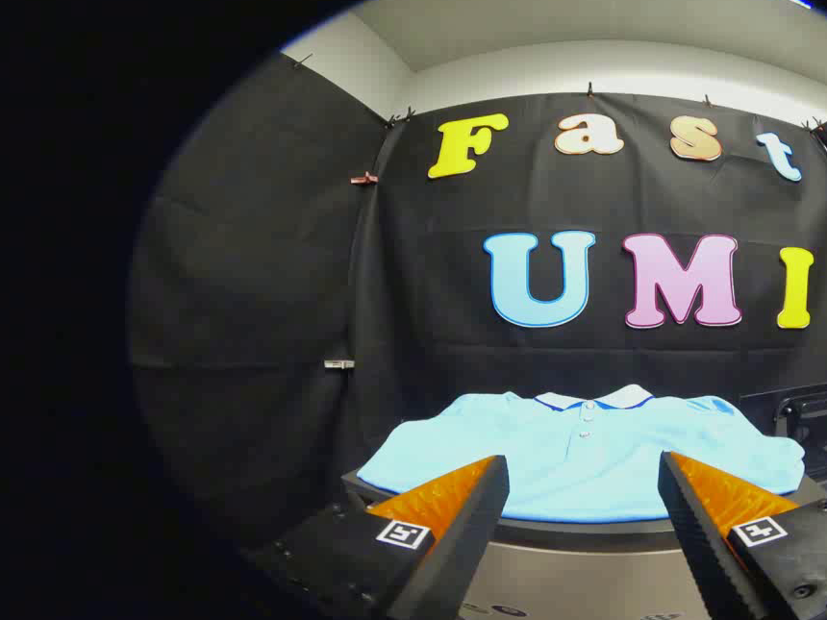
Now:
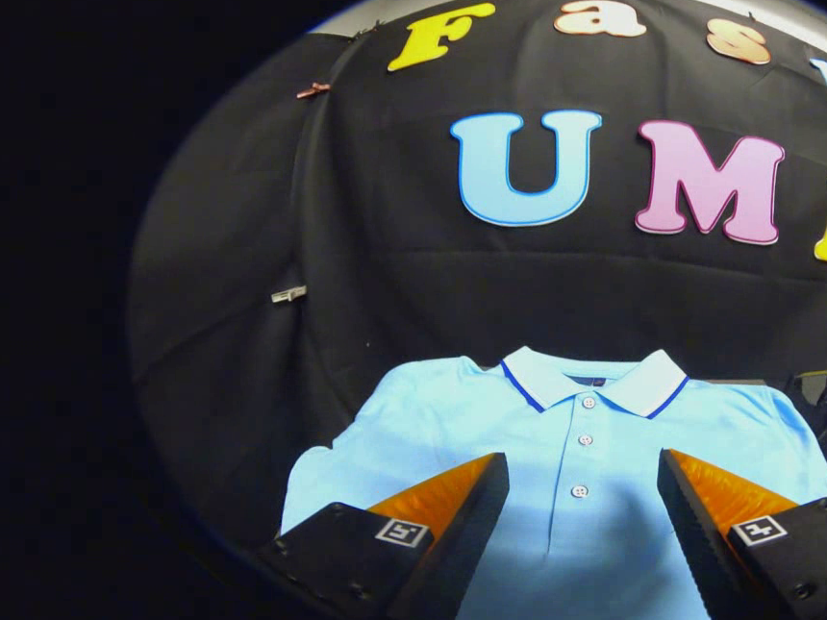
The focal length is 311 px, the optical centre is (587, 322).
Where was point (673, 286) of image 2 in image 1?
[661, 368]
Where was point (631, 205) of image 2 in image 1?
[621, 307]
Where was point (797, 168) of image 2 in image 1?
[749, 253]
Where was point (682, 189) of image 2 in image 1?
[659, 290]
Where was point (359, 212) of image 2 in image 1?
[405, 305]
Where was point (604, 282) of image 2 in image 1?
[605, 368]
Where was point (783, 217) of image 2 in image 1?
[743, 298]
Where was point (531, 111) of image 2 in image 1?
[543, 232]
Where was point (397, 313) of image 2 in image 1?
[433, 393]
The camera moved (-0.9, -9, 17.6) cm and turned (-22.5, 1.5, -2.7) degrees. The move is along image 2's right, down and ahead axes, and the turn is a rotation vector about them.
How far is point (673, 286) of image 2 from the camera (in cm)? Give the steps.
Match in image 1: (661, 368)
Lens distortion: too large to triangulate
Estimated depth ≈ 70.7 cm
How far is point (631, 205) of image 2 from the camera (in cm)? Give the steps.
Match in image 1: (621, 307)
Lens distortion: too large to triangulate
Estimated depth ≈ 61.5 cm
